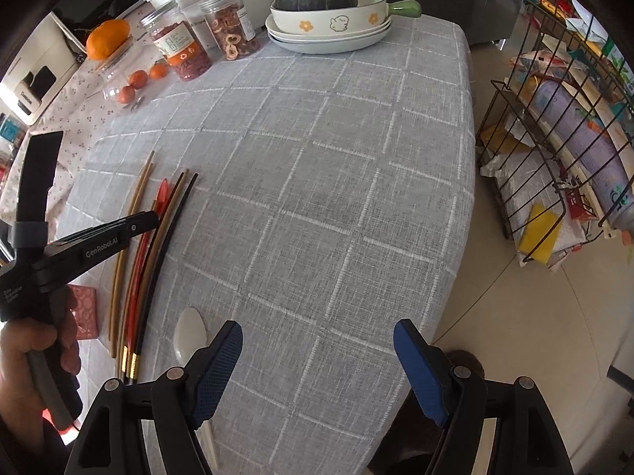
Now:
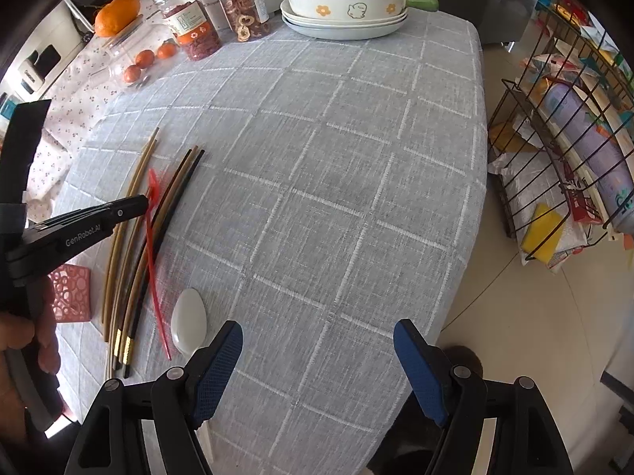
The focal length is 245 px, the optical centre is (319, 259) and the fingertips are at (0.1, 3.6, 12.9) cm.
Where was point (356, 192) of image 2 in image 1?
[343, 210]
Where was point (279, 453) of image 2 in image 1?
[279, 460]
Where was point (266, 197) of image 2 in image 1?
[258, 219]
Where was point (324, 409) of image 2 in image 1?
[319, 418]
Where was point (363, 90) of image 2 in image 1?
[348, 105]
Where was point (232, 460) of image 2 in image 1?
[235, 468]
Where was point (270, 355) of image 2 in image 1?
[267, 368]
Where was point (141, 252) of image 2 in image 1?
[143, 272]
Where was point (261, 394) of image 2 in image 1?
[260, 405]
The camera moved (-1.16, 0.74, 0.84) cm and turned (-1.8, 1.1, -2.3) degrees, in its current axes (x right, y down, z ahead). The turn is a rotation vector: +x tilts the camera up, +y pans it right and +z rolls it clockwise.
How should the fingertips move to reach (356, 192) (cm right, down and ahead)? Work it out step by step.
In image 1: (343, 210)
Lens distortion: too large to triangulate
Depth by eye ≈ 18.1 cm
Right of the camera ≈ 2.9 cm
Down from the camera ≈ -5.1 cm
Offset = (right, down, depth) − fingertips = (2.9, -5.1, 18.1) − (0.1, 3.6, 12.9) = (2.8, -8.7, 5.2) cm
Between the fingers? no
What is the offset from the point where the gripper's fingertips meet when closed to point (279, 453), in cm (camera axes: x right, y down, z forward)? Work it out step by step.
In image 1: (279, 460)
Lens distortion: too large to triangulate
Depth by eye ≈ 15.1 cm
Right of the camera ≈ -3.2 cm
Down from the camera ≈ 15.8 cm
Offset = (right, down, depth) − fingertips = (-3.2, 15.8, 15.1) − (0.1, 3.6, 12.9) = (-3.3, 12.2, 2.2) cm
Between the fingers? no
